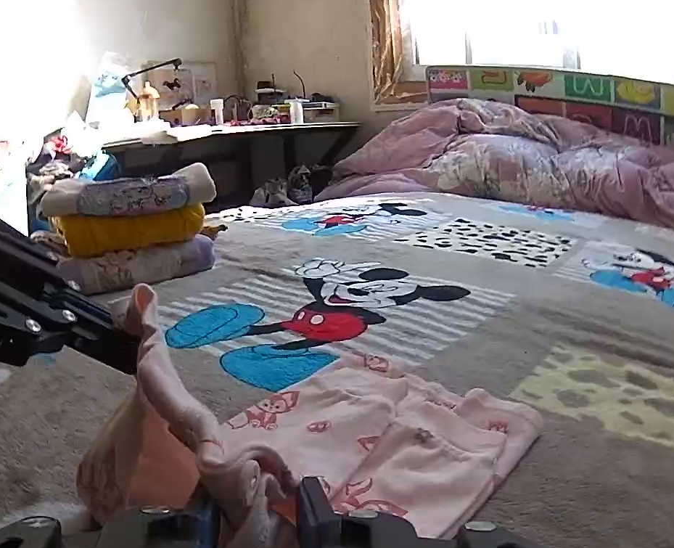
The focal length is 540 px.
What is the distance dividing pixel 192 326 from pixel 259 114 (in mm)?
1758

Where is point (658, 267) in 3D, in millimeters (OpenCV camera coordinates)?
(561, -33, 824)

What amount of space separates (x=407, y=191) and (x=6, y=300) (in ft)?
4.795

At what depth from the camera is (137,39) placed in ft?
6.634

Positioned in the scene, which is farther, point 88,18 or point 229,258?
point 88,18

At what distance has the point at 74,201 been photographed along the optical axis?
2.042 ft

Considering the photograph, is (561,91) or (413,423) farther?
(561,91)

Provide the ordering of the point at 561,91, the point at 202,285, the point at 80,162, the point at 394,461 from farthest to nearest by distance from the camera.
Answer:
1. the point at 561,91
2. the point at 80,162
3. the point at 202,285
4. the point at 394,461

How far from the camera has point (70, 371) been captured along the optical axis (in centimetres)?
42.5

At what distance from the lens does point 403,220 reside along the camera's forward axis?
1129mm

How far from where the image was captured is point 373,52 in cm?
209.3

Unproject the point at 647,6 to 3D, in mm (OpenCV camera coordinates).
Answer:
(1106, -967, 1497)

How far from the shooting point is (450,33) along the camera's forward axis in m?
1.940

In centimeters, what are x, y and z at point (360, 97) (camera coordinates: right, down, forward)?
(11.1, -73.5, 217.5)

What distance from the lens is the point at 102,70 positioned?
6.103 feet

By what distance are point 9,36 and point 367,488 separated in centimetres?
202.1

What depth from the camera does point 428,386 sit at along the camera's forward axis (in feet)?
1.291

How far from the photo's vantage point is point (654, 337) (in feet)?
1.661

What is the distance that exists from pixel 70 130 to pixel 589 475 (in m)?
1.620

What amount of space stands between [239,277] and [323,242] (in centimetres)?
22.4

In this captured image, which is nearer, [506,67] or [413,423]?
[413,423]

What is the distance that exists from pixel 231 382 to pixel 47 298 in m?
0.204

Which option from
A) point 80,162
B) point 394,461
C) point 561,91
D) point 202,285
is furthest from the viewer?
point 561,91
